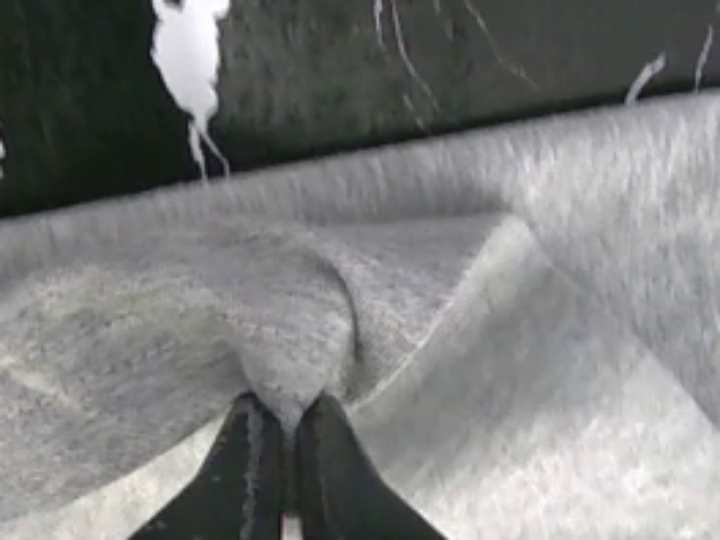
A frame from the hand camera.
Of the spot at (x=715, y=69) and the spot at (x=25, y=173), the one nearer the lens is the spot at (x=25, y=173).
The range from the camera to the spot at (x=415, y=145) is 18.7 centimeters.
The estimated distance from the spot at (x=555, y=396) to the spot at (x=415, y=145) is 5.4 centimeters.
The spot at (x=25, y=173) and the spot at (x=715, y=69) sit about 12.7 centimeters from each other.
From the lens, the spot at (x=555, y=396) is about 20.0 centimeters away.
